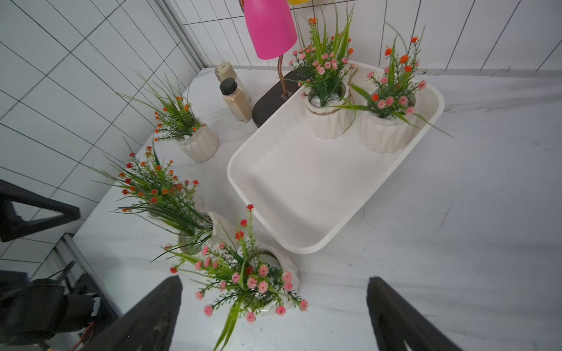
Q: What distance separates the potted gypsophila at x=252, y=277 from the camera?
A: Looking through the camera, the potted gypsophila at x=252, y=277 is about 209 millimeters away.
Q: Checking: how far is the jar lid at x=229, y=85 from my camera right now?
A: Relative to the camera, the jar lid at x=229, y=85 sits at a depth of 481 millimeters.
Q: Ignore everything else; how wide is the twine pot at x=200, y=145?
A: Width-wise, the twine pot at x=200, y=145 comes in at 89 millimeters.
